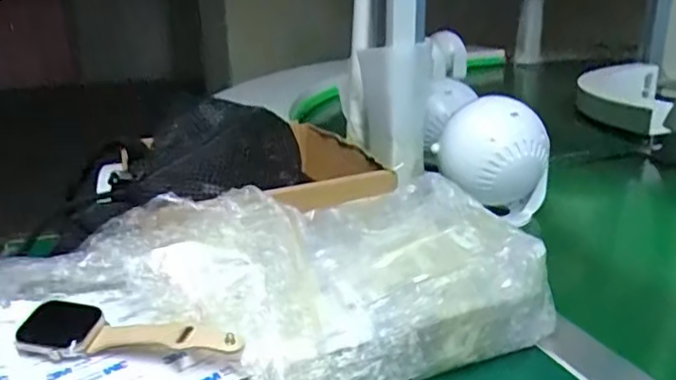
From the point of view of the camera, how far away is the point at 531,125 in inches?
22.77

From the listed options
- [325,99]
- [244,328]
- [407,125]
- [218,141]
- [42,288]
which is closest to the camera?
[244,328]

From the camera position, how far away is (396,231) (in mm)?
418

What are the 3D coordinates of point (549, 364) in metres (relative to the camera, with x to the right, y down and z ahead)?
(0.131, 0.108, 0.368)

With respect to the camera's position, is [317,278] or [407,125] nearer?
[317,278]

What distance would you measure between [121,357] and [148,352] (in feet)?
0.049

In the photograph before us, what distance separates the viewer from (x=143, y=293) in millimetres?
360

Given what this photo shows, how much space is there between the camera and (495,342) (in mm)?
366

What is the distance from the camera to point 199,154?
0.468 metres

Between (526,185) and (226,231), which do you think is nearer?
(226,231)

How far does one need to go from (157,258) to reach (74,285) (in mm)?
59

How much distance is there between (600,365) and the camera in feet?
1.191

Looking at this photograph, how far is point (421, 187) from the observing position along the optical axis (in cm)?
45.5

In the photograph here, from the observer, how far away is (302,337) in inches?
12.56

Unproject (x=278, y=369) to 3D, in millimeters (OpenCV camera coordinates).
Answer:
(-30, 90, 298)

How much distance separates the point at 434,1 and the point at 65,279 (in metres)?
1.449

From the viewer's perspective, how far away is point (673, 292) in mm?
856

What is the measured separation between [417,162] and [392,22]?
132 millimetres

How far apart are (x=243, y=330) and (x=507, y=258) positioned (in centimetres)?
16.2

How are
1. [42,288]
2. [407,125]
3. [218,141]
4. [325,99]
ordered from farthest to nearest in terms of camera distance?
[325,99]
[407,125]
[218,141]
[42,288]

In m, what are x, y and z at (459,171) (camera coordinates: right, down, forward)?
(0.118, -0.018, 0.577)

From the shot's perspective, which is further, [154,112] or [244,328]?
[154,112]

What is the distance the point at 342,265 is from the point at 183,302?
0.349ft
